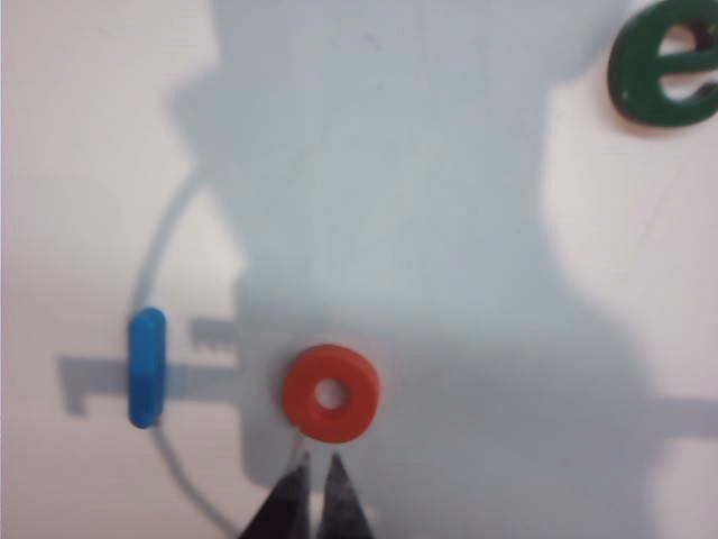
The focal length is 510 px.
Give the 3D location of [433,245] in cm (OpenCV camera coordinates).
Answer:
(1.5, -0.5, 11.4)

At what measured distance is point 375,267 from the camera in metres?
0.117

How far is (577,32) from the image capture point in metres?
0.098

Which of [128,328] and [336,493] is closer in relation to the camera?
[336,493]

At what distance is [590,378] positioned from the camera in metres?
0.120

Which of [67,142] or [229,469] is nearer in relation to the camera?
[67,142]

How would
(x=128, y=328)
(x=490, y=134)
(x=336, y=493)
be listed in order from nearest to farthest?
(x=336, y=493) < (x=490, y=134) < (x=128, y=328)

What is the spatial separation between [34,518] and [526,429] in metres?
0.145

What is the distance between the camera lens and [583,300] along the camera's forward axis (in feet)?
0.377

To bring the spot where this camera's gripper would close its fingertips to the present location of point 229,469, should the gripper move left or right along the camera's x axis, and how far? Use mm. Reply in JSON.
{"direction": "left", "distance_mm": 28}

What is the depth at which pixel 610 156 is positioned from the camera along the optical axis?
10.5 centimetres

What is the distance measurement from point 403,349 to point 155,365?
6.1 cm

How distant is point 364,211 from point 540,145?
0.129 ft

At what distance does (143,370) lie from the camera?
12.7 centimetres

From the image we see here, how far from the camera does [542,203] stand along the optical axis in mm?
109

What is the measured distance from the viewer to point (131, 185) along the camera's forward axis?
0.117 meters

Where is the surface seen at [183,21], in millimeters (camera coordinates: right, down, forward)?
(-37, -50, 105)

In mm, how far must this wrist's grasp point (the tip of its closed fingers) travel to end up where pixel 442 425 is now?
43

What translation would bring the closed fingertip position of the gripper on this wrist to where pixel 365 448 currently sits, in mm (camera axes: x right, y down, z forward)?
(9, 9, 36)

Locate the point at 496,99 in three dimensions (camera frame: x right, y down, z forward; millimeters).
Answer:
(27, -34, 104)

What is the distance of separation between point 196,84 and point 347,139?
0.034 m

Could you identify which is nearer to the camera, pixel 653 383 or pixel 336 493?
pixel 336 493

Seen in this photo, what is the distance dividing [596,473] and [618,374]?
1.08 inches

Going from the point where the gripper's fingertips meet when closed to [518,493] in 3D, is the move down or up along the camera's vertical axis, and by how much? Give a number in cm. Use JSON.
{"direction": "down", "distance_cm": 2.0}

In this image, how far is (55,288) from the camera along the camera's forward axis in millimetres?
128

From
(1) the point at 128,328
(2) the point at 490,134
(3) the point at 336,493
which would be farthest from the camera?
(1) the point at 128,328
